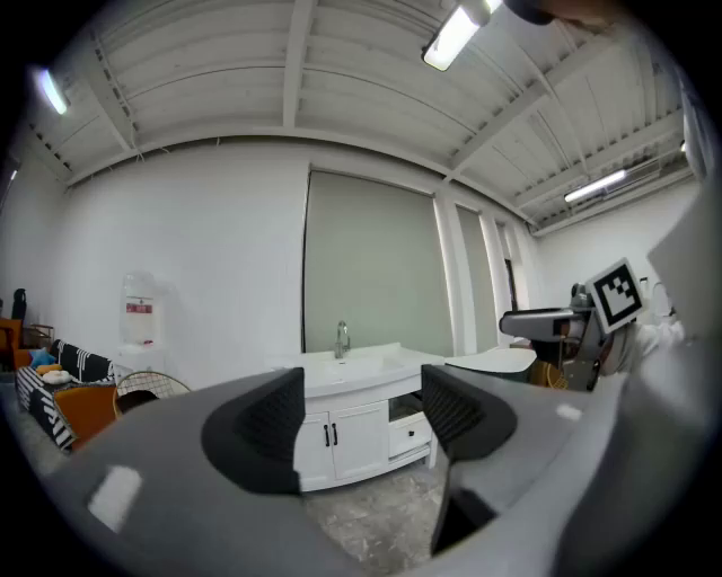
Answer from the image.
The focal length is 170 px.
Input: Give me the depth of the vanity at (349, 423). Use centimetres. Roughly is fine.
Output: The depth of the vanity at (349, 423) is 66 centimetres.
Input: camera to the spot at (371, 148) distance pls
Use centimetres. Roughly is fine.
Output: Relative to the camera, the spot at (371, 148) sits at a depth of 140 centimetres.
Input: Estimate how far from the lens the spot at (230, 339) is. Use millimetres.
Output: The depth of the spot at (230, 339) is 909 millimetres.
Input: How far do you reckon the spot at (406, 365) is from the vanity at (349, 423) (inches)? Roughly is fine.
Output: The distance separating the spot at (406, 365) and the vanity at (349, 423) is roughly 17 inches.
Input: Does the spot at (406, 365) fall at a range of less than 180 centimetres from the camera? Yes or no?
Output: yes
